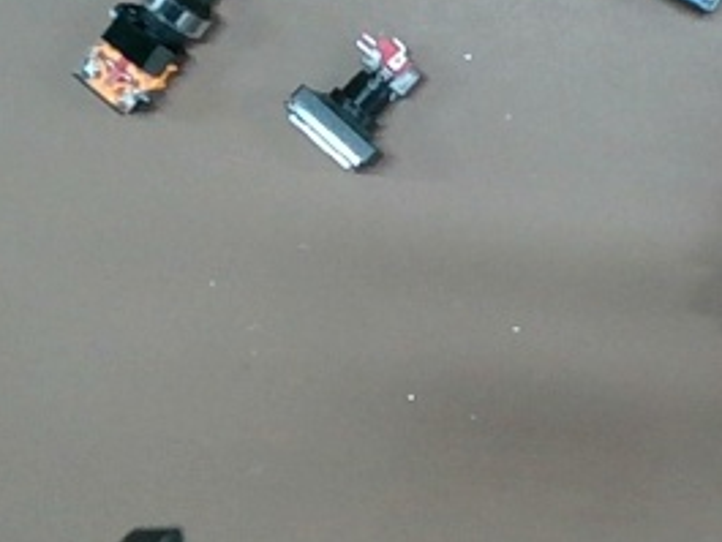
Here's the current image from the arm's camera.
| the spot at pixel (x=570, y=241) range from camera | 546 millimeters |
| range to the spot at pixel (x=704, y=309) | 538 millimeters |
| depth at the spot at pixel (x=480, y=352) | 566 millimeters |
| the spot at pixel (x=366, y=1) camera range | 546 millimeters |
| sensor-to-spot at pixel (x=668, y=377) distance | 548 millimeters |
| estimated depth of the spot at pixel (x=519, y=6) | 530 millimeters |
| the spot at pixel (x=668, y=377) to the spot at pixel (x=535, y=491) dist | 95 millimeters |
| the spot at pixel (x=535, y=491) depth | 573 millimeters |
